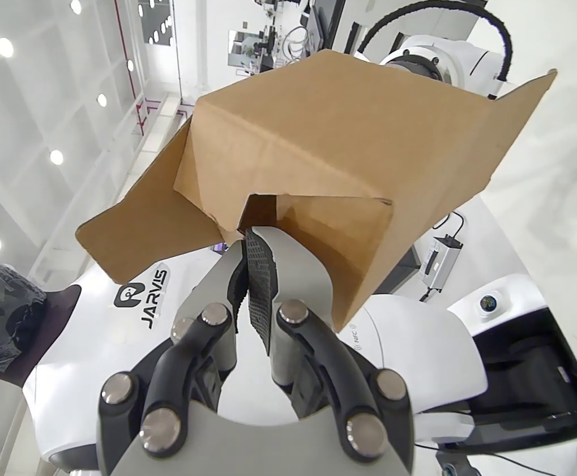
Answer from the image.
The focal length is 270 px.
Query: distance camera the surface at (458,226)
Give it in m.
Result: Somewhere near 1.466 metres.
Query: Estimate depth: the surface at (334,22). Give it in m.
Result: Depth: 0.750 metres.
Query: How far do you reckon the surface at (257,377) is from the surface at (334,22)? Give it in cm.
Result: Estimated: 89.1 centimetres.
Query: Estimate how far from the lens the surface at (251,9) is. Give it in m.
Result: It's about 4.652 metres away.
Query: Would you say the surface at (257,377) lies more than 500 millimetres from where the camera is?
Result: no
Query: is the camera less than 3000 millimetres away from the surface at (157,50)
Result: no
